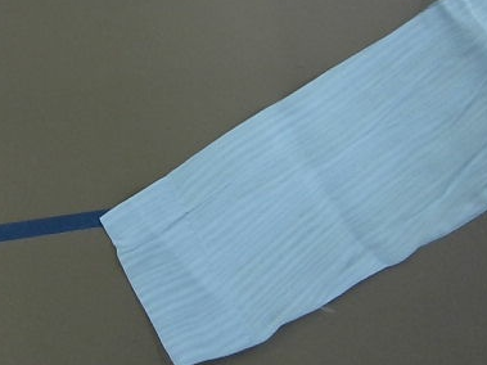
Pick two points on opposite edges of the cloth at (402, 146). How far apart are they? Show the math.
Actual size ≈ 13.2 cm
Opposite edges: (342, 64), (460, 225)
Size in the image = √((460 - 342)² + (225 - 64)²) = 200 px
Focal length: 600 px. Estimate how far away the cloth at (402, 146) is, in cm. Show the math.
Depth = focal length · actual size / size in the image = 600 · 13.2 / 200 = 39.6 cm
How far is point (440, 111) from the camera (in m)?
0.411
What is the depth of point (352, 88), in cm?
40.4
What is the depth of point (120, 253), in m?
0.361
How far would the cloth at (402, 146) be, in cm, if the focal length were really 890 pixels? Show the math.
Depth = focal length · actual size / size in the image = 890 · 13.2 / 200 = 58.7 cm
